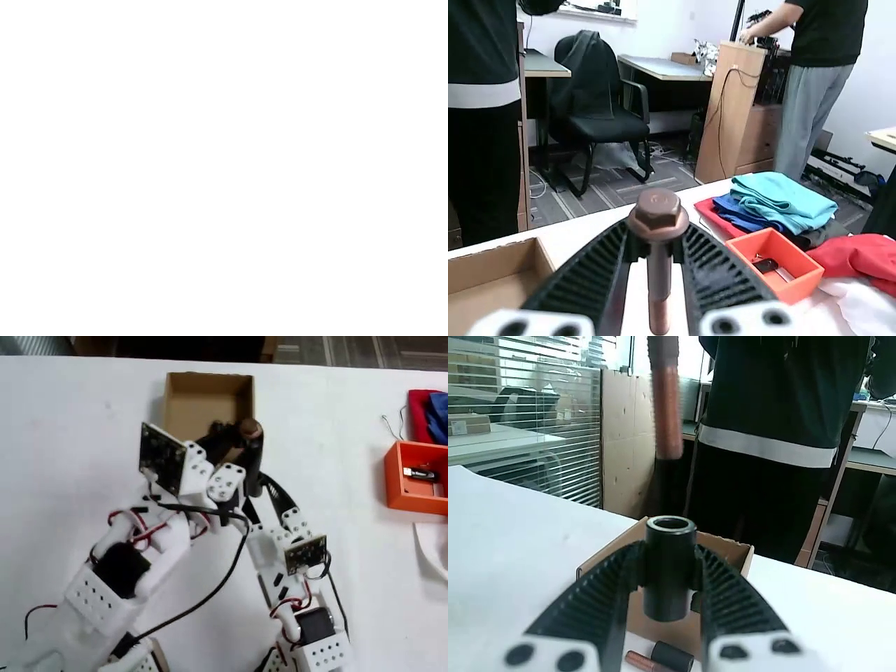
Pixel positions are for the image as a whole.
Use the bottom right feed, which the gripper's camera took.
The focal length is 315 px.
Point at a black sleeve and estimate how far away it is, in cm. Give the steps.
Pixel: (670, 581)
Endpoints: (670, 515), (670, 621)
Size in pixels = 621 − 515 = 106 px
Real size ≈ 4.5 cm
Depth = focal length × real size / size in pixels = 315 × 4.5 / 106 = 13.4 cm
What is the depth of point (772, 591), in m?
0.409
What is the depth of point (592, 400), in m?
1.134
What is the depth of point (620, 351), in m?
1.230
